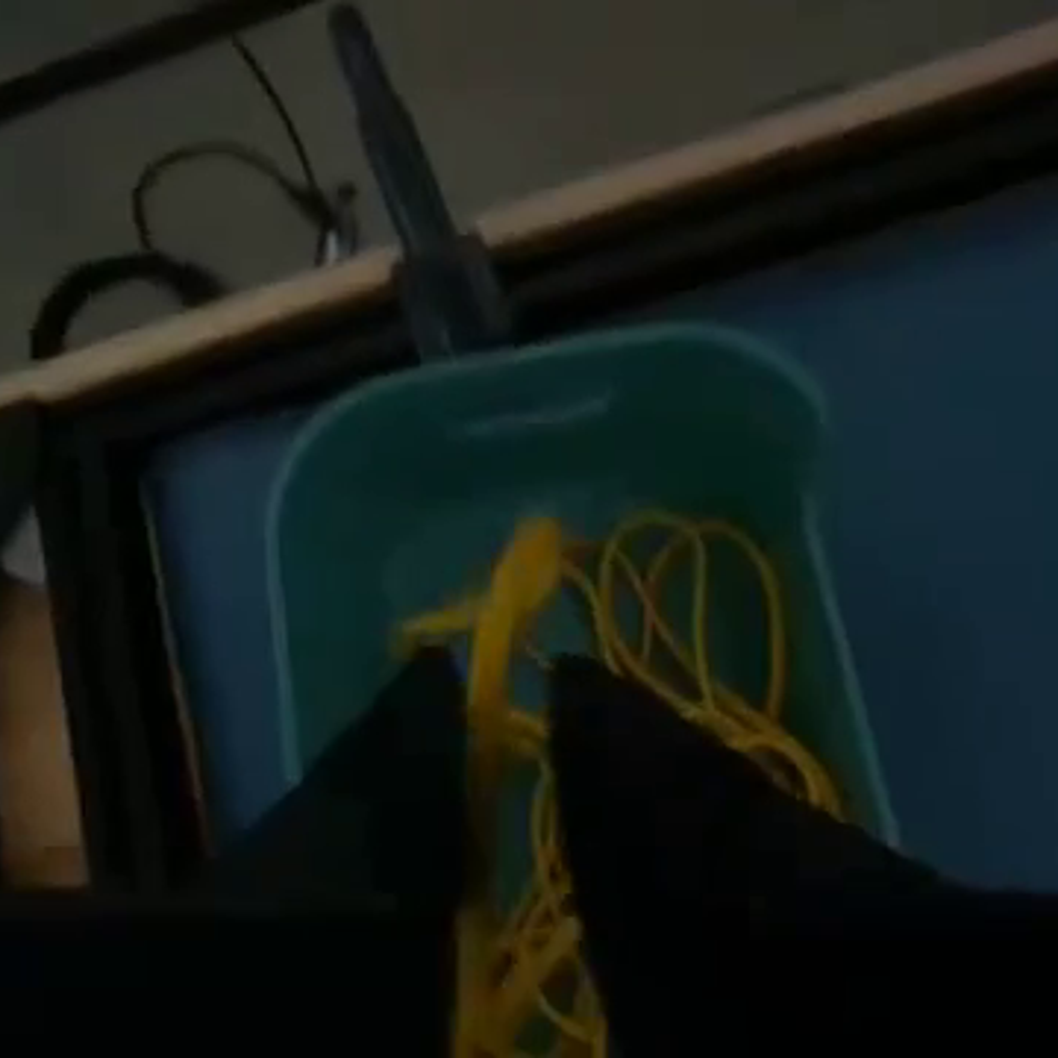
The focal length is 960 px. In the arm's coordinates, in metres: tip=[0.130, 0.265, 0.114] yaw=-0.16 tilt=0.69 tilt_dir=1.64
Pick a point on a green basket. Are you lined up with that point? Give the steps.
Green basket: at (330, 486)
Where the gripper would land if lowered straight down: (571, 779)
Error right in the picture: about -0.046 m
Error up in the picture: about 0.059 m
Picture right, in the arm's axes = (cos(yaw), sin(yaw)) = (cos(-0.16), sin(-0.16)) = (0.987, -0.159)
Picture up, in the arm's axes = (-sin(yaw), cos(yaw)) = (0.159, 0.987)
Move = error right * picture right + error up * picture up = -0.046 * (0.987, -0.159) + 0.059 * (0.159, 0.987) = (-0.036, 0.066) m
Target = tip + move = (0.130, 0.265) + (-0.036, 0.066) = (0.094, 0.331) m
Length of the move = sqrt((-0.036)^2 + 0.066^2) = 0.075 m
Lined up (within 0.02 m)? 0.075 >= 0.02, so no
